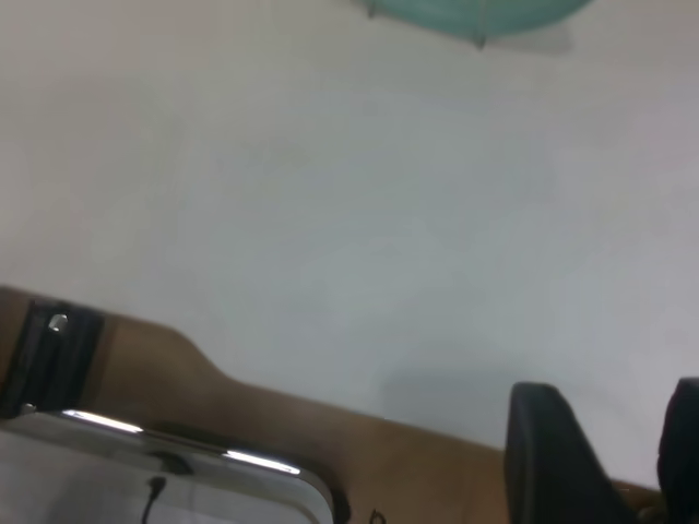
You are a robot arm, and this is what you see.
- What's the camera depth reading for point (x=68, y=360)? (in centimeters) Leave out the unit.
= 47
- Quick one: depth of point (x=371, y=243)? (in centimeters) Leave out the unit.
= 47
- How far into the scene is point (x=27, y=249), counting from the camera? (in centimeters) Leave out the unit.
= 48
